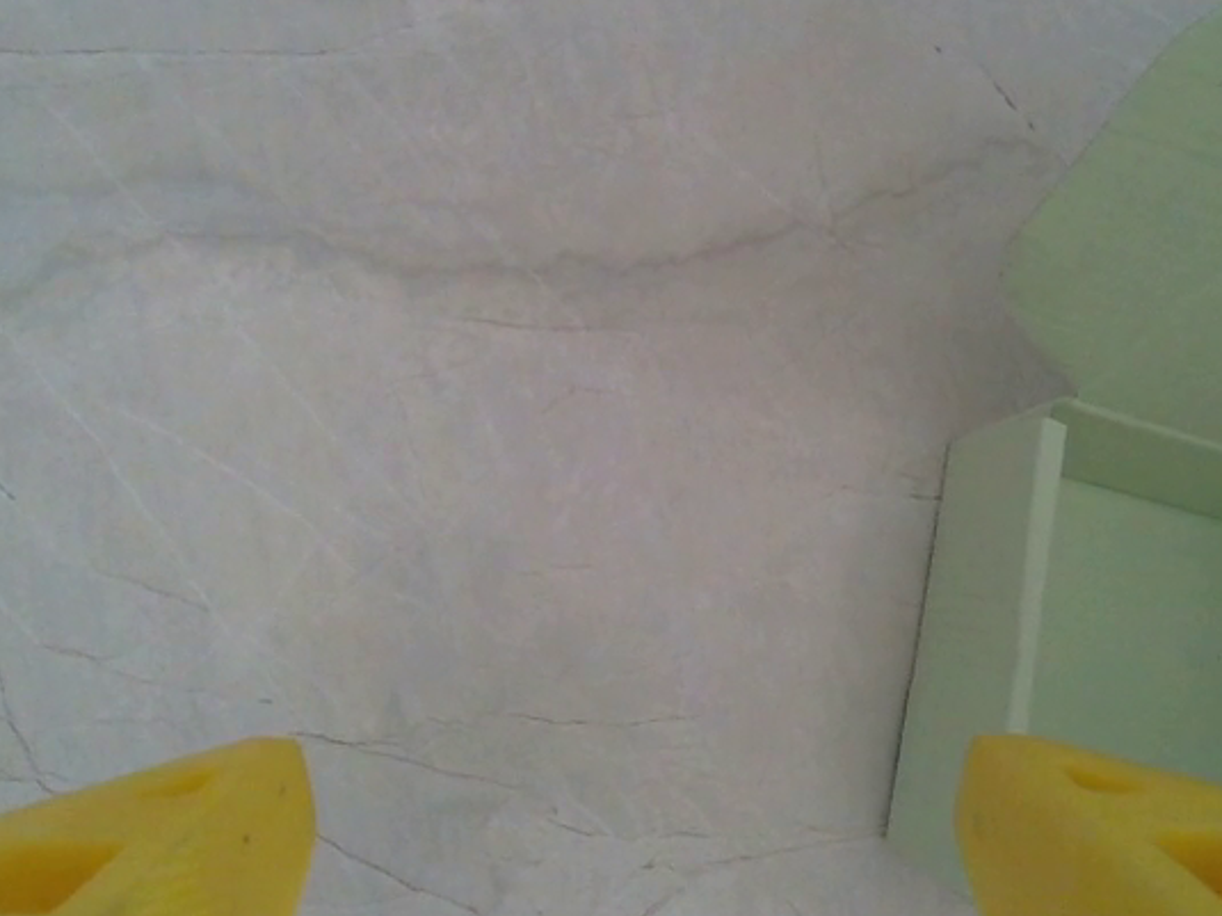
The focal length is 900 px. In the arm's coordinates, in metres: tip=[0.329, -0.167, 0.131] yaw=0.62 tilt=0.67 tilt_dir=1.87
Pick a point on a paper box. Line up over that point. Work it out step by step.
Paper box: pixel (1188, 583)
Going straight down, the gripper lands at: (508, 689)
Error right in the image ≈ 0.180 m
Error up in the image ≈ 0.024 m
Image right, in the arm's axes = (cos(yaw), sin(yaw)) = (cos(0.62), sin(0.62)) = (0.814, 0.581)
Image up, in the arm's axes = (-sin(yaw), cos(yaw)) = (-0.581, 0.814)
Move = error right · image right + error up · image up = 0.180 · (0.814, 0.581) + 0.024 · (-0.581, 0.814) = (0.133, 0.124) m
Target = tip + move = (0.329, -0.167) + (0.133, 0.124) = (0.462, -0.043) m
Length of the move = √(0.133² + 0.124²) = 0.182 m
Lined up before the move (within 0.02 m)? 0.182 ≥ 0.02, so no
